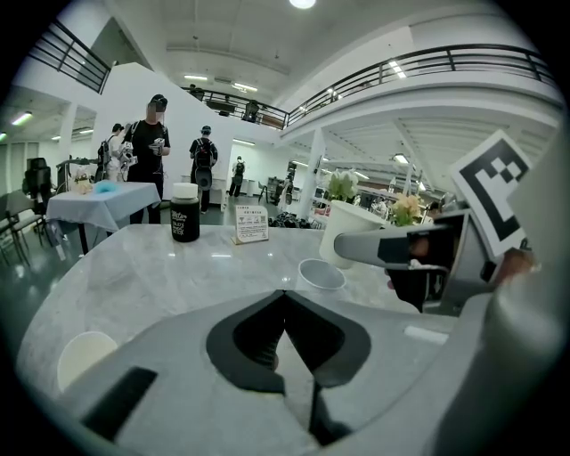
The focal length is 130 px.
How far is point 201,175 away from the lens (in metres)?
2.27

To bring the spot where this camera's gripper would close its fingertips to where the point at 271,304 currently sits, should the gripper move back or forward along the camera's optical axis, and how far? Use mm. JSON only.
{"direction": "back", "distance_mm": 25}

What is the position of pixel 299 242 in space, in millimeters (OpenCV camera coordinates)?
(56, 70, 501)

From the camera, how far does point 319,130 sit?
2727 millimetres

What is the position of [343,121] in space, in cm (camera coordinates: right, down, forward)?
(114.9, -201.9, 214.7)

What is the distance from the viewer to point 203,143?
6.824ft

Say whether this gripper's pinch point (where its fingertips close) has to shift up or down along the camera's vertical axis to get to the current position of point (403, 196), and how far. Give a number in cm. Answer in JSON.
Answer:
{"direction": "up", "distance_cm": 17.8}

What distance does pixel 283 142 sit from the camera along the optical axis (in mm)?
4360

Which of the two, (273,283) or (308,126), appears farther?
(308,126)

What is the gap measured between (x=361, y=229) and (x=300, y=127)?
4295 mm

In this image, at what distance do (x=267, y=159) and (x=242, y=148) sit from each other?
3.416ft

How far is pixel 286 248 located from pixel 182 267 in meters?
0.30

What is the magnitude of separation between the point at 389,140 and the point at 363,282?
12.397 ft

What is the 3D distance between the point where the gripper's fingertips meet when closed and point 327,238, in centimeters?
7.4

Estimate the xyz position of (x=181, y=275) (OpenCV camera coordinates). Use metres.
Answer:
(-0.207, 0.103, 0.221)

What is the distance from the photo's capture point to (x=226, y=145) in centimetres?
280.5

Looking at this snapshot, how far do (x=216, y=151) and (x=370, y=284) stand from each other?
3.33 m

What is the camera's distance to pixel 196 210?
1.085ft

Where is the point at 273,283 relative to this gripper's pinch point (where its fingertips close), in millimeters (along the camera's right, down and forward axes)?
(-31, 73, 161)

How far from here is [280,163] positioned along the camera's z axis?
202.67 inches

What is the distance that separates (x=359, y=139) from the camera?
10.074 ft

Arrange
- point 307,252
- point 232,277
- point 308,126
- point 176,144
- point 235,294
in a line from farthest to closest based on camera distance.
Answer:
point 308,126
point 176,144
point 307,252
point 232,277
point 235,294

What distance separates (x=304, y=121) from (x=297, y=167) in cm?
196.7

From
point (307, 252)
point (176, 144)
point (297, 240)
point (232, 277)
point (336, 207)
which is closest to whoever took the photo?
point (336, 207)

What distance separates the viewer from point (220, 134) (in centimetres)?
263.5

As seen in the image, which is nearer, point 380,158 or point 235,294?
point 235,294
